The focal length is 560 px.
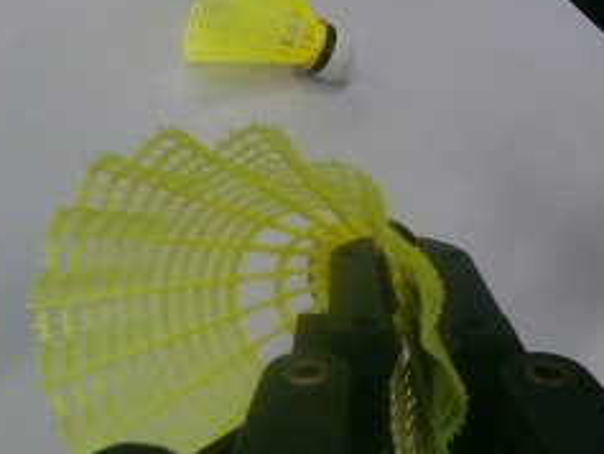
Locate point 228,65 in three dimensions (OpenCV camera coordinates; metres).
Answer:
(-0.037, -0.082, 0.287)

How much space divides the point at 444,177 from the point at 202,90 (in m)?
0.133

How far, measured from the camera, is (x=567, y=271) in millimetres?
293

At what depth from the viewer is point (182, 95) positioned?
271 millimetres

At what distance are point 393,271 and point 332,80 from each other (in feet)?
0.696

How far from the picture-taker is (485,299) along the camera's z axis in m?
0.085

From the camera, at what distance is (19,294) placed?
0.684 ft

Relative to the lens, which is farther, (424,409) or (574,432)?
(424,409)

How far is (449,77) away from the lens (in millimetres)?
335

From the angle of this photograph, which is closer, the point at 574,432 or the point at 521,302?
the point at 574,432

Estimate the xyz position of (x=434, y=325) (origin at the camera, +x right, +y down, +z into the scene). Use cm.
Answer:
(2.0, 1.5, 8.1)

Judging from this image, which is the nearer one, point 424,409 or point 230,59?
point 424,409

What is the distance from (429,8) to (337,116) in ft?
0.406

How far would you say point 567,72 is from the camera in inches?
14.69

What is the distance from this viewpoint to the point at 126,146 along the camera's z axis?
9.81 inches

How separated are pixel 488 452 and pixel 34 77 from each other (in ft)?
0.808

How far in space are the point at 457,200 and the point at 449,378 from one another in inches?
9.05

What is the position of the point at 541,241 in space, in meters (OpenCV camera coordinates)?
(0.132, 0.008, 0.297)

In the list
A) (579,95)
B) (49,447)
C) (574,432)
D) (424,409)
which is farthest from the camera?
(579,95)

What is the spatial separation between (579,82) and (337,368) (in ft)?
1.226

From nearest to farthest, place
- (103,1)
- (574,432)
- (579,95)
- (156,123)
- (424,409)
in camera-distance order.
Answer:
(574,432)
(424,409)
(156,123)
(103,1)
(579,95)

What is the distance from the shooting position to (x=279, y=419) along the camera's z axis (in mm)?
63

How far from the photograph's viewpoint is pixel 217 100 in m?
0.275
